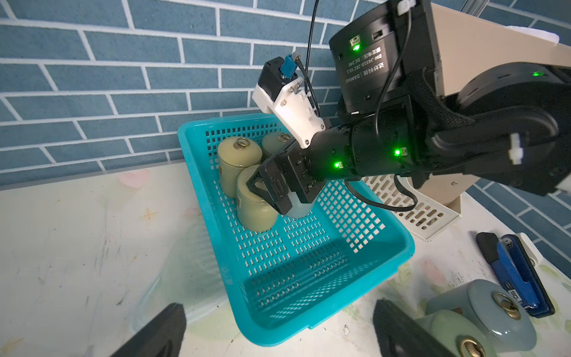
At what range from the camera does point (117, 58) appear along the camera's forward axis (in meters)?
0.308

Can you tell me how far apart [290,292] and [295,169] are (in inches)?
7.71

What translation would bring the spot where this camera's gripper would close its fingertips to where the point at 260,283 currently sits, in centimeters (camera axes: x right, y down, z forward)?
(-2.9, 8.7, 21.9)

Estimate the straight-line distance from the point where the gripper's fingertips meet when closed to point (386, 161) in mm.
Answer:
125

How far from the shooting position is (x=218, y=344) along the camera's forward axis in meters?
0.259

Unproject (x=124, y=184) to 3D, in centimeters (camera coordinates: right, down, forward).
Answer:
(-30.0, -1.1, 38.6)

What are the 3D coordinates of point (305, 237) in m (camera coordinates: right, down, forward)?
(0.050, 0.085, 0.380)

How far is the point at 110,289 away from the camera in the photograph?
277 mm

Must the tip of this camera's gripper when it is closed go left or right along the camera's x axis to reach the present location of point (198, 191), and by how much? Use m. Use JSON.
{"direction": "left", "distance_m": 0.111}

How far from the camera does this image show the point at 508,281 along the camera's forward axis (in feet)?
1.253

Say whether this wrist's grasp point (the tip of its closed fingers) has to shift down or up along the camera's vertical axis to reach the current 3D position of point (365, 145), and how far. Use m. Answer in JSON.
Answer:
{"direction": "up", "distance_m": 0.084}

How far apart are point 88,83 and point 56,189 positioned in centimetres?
18.9

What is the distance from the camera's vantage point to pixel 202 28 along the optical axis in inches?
12.76

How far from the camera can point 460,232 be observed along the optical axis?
0.468 meters

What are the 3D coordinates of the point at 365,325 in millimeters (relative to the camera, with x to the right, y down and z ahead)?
(133, 193, 304)

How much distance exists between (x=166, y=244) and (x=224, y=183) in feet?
0.444

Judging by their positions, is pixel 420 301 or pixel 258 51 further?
pixel 258 51

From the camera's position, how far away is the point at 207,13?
31.4cm

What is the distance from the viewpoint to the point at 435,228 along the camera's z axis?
0.396 m

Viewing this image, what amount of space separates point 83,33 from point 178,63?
119mm

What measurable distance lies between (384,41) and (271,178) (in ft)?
0.459

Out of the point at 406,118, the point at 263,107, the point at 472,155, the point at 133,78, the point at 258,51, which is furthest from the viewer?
the point at 258,51

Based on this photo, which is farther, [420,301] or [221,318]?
[420,301]

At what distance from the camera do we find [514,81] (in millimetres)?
112

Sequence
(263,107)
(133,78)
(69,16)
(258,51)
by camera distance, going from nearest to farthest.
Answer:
(263,107) → (69,16) → (133,78) → (258,51)

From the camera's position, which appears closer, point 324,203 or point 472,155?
point 472,155

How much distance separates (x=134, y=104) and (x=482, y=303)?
2.003 feet
